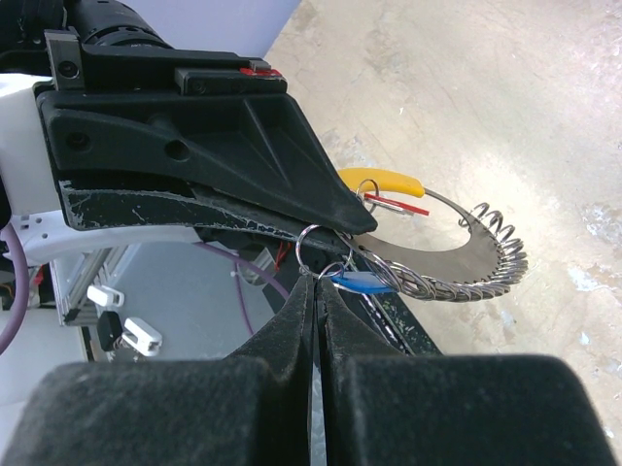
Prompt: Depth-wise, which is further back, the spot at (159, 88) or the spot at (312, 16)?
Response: The spot at (312, 16)

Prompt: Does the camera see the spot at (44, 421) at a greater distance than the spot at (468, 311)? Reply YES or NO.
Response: NO

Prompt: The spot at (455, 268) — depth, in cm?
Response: About 17.8 centimeters

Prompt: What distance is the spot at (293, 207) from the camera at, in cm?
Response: About 15.0 centimeters

